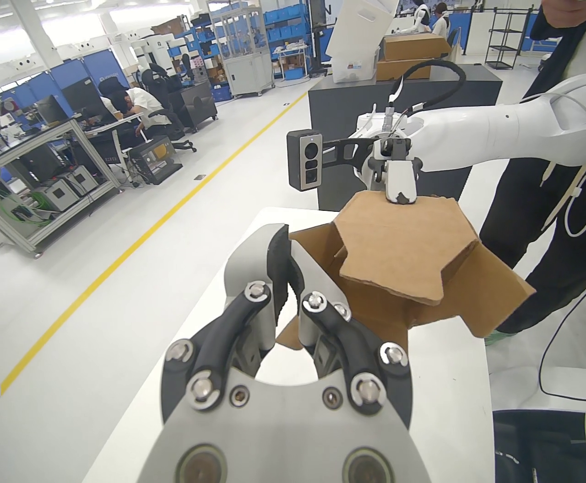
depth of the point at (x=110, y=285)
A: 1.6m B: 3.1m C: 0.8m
A
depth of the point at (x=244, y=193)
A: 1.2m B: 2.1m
B
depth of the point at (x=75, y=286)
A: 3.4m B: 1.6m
B
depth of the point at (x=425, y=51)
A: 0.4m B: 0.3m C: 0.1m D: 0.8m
D
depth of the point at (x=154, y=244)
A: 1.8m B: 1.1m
A
